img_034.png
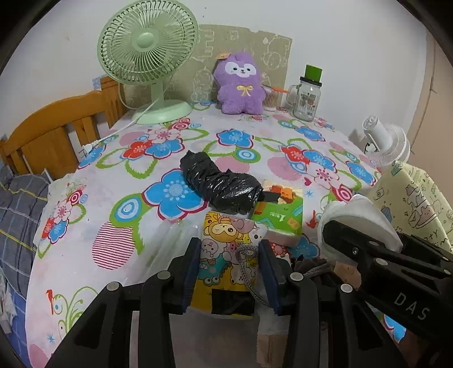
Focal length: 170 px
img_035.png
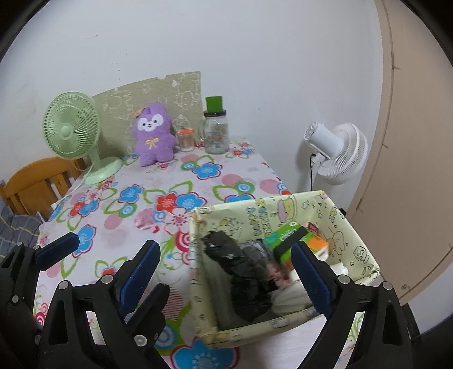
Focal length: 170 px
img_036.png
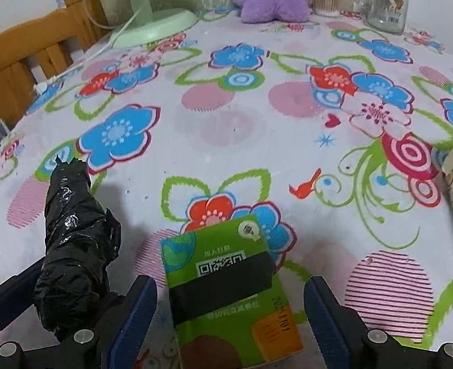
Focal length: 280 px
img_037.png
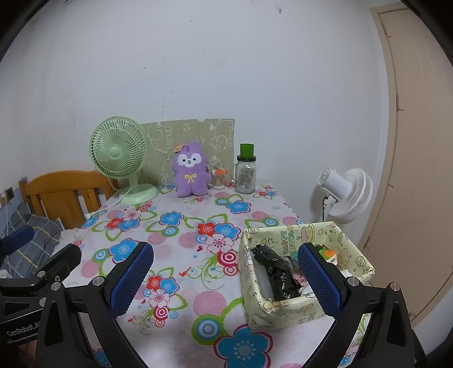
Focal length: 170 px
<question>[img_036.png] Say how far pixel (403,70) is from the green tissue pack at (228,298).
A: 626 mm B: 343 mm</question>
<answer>B: 343 mm</answer>
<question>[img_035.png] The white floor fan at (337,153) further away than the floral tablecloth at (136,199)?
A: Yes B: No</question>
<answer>A: Yes</answer>
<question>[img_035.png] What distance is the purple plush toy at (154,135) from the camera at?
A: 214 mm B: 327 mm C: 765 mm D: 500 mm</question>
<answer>D: 500 mm</answer>
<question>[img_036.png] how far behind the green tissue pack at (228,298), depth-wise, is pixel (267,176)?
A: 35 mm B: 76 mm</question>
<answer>B: 76 mm</answer>
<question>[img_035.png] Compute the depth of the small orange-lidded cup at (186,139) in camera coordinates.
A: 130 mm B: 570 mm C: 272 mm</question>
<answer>B: 570 mm</answer>
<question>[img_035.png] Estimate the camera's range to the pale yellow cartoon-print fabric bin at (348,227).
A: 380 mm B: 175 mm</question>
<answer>B: 175 mm</answer>
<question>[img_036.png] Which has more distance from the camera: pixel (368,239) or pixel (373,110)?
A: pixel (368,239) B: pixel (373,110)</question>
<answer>B: pixel (373,110)</answer>
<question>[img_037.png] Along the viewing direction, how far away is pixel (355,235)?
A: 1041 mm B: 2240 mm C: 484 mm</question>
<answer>A: 1041 mm</answer>
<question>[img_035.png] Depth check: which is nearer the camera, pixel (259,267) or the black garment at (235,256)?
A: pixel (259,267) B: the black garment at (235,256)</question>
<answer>B: the black garment at (235,256)</answer>
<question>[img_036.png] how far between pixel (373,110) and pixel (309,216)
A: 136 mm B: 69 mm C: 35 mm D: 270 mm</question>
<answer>A: 136 mm</answer>
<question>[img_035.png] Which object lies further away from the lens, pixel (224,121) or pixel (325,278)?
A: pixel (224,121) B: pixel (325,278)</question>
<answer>A: pixel (224,121)</answer>
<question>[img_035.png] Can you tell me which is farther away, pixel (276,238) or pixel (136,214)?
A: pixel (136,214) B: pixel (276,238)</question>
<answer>A: pixel (136,214)</answer>
